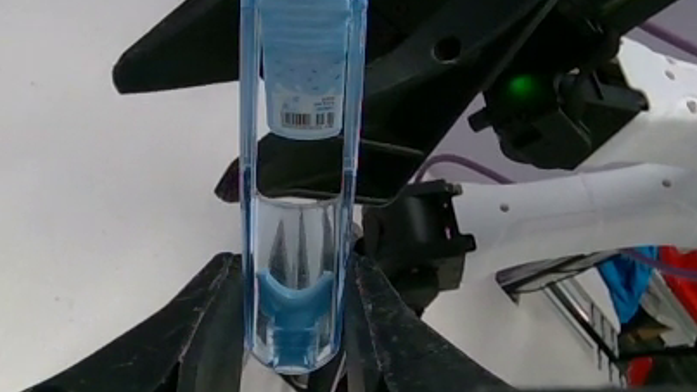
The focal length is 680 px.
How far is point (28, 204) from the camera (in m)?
0.42
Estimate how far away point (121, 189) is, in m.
0.48
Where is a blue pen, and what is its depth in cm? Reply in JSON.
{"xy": [303, 11], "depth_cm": 12.3}
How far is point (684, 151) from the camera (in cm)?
38.9
